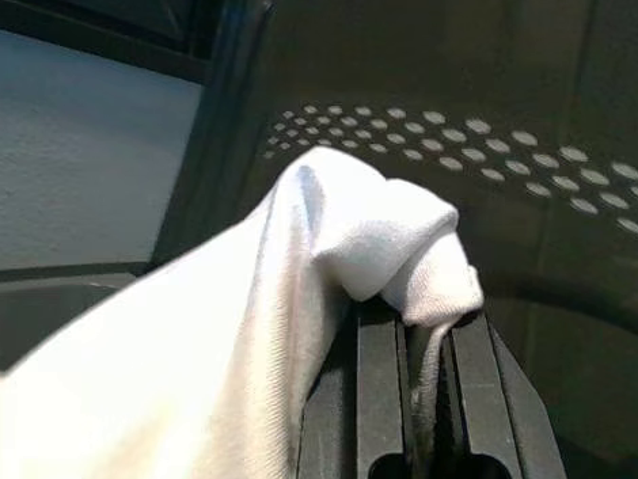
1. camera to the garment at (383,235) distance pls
78 mm.
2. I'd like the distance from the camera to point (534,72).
236 mm.
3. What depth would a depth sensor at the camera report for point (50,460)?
94 mm.
